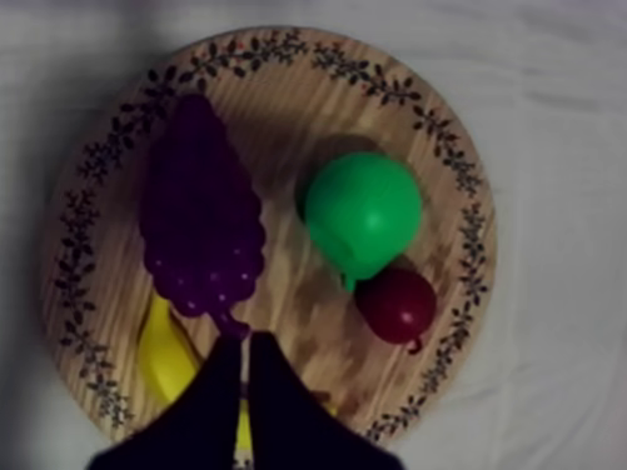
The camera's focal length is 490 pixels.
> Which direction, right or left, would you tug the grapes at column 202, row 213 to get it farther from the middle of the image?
left
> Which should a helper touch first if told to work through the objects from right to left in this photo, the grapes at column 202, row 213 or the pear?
the pear
